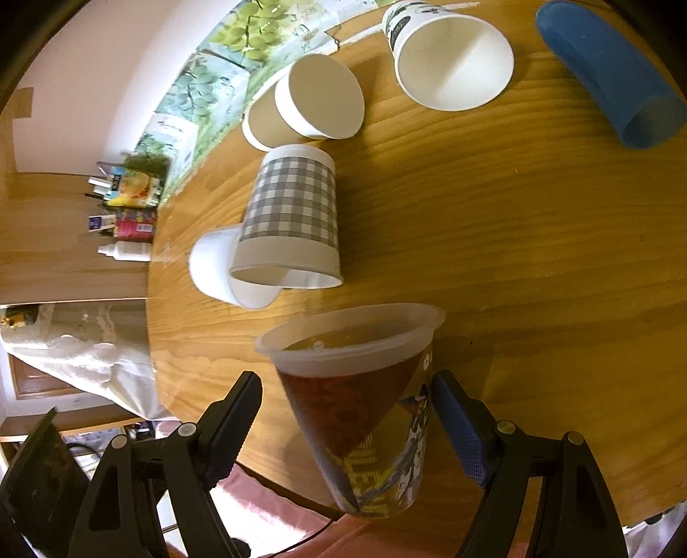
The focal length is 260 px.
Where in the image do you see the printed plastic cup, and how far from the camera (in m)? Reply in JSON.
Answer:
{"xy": [365, 412], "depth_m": 0.087}

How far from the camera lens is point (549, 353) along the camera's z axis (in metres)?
0.11

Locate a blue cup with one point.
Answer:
(605, 73)

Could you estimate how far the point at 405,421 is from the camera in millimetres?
94

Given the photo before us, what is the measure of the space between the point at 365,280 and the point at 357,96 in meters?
0.14

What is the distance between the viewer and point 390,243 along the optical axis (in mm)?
161

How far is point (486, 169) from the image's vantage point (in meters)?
0.12

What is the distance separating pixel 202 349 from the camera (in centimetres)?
31.0

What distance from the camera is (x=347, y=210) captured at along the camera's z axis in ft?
0.58

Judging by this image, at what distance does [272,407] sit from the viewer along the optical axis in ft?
0.76

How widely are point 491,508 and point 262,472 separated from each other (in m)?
0.29

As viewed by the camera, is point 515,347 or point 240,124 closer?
point 515,347

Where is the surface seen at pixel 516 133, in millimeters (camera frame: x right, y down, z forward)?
(100, -101, 109)

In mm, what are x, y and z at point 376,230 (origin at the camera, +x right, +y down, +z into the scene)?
(19, -47, 165)

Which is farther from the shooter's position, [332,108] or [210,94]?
[210,94]

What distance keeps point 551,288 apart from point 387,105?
6.51 inches

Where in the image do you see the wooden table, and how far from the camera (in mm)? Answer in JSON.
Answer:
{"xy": [536, 279], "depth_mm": 113}

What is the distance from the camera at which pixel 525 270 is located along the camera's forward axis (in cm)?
11.7

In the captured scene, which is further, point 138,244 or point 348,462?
point 138,244

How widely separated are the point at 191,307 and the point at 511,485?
0.38m

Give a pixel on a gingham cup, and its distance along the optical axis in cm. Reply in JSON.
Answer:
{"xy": [292, 223], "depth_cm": 13.3}
